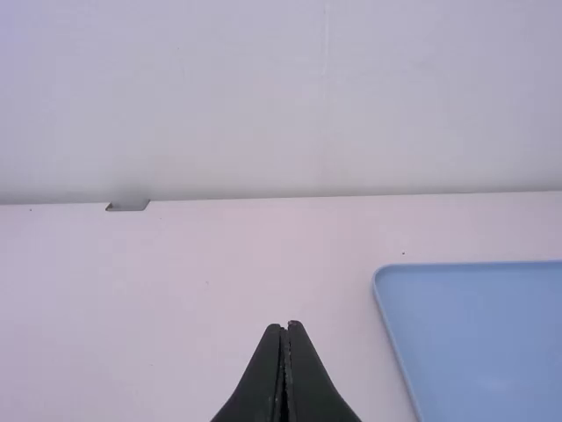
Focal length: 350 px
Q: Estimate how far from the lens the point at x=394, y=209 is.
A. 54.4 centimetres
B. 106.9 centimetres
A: A
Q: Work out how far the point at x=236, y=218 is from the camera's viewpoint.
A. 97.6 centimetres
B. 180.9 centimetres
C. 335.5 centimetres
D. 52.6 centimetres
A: D
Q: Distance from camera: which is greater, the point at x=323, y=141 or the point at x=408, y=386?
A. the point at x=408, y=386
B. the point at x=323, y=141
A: B
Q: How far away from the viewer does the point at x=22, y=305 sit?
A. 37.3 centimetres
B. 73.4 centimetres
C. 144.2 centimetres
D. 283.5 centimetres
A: A
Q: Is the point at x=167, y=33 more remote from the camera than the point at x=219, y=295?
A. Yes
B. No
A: A
